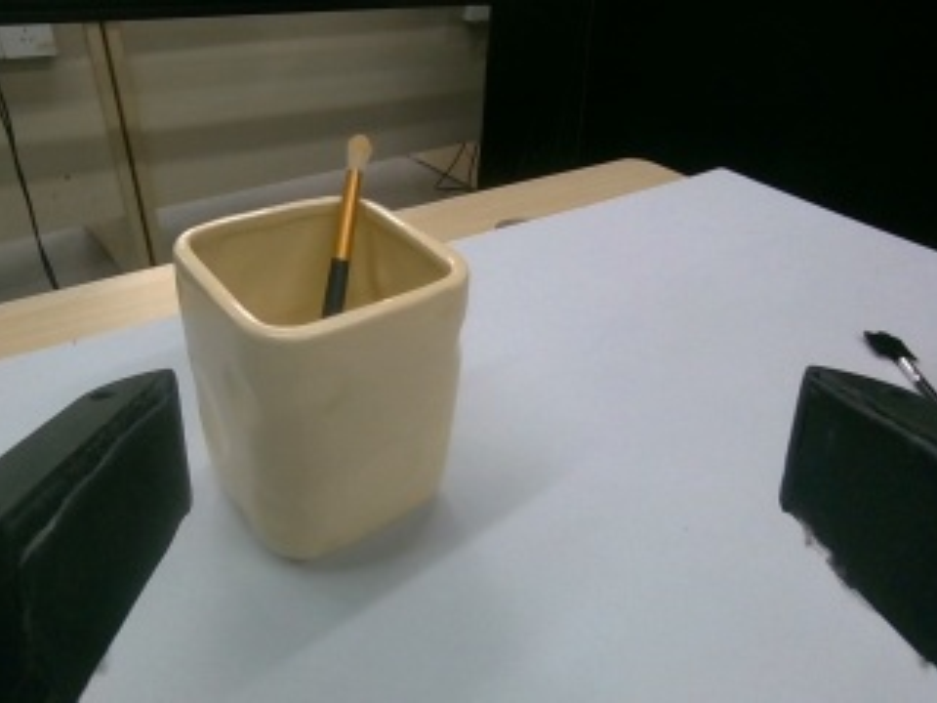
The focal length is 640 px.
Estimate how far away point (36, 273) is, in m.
1.517
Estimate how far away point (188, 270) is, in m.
0.203
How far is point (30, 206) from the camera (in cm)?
125.6
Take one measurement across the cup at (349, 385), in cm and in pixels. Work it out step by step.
Actual span ≈ 13.4 cm
Edges: (252, 211), (418, 507)
Span in the image = sqrt((418 - 252)^2 + (507 - 211)^2) = 339 px
